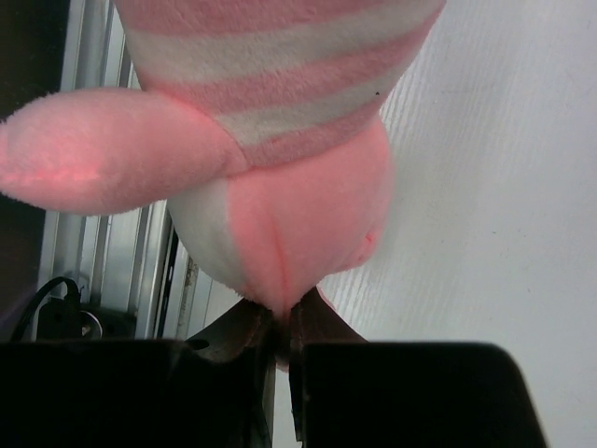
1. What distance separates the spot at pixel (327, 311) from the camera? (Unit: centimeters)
9.5 centimeters
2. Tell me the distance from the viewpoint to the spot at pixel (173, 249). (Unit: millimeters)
278 millimeters
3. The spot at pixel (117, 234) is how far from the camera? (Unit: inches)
10.7 inches
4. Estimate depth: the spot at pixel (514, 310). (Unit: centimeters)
26.7 centimeters
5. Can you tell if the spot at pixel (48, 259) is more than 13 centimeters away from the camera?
yes
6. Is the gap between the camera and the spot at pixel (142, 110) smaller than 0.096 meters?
yes
